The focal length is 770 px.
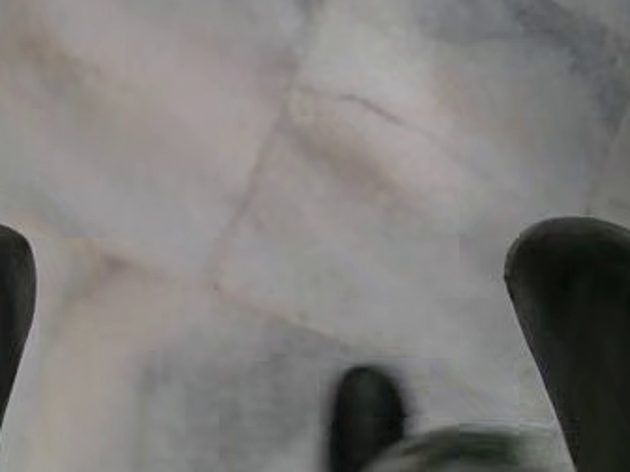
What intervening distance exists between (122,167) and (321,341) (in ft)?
0.74

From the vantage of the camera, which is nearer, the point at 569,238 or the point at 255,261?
the point at 569,238

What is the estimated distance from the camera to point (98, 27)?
2.164 ft

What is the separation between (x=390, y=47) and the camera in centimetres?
67.7

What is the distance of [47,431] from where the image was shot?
0.62m

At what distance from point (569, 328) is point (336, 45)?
608 millimetres

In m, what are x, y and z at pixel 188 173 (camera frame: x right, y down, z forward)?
(-0.110, -0.054, 0.649)

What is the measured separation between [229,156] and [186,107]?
0.06m

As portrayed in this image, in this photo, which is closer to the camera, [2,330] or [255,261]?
[2,330]

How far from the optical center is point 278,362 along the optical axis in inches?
25.03

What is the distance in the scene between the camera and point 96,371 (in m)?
0.62

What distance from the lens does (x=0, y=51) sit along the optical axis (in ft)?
2.14

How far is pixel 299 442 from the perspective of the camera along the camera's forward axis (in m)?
0.63

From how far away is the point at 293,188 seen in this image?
655 mm

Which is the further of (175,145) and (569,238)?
(175,145)

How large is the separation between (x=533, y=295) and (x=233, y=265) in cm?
54.9

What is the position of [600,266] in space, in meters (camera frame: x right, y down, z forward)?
(0.031, 0.003, 0.088)

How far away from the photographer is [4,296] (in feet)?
0.27

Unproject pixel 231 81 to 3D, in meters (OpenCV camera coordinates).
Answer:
(-0.074, -0.136, 0.662)

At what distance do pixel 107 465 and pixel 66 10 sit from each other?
0.40 m

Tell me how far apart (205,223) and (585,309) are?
57.0 centimetres
